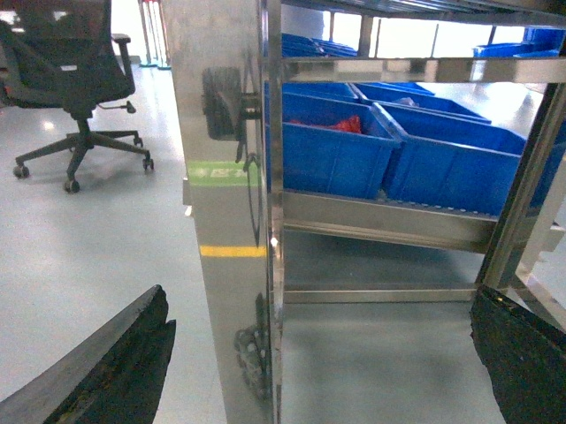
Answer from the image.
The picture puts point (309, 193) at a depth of 0.859 m.
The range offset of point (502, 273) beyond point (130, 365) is 0.791 m.
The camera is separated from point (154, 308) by 0.088 m.
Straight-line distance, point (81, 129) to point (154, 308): 2.002 m.
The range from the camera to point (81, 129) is 1.758 m.
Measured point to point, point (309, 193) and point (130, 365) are 0.793 m apart.
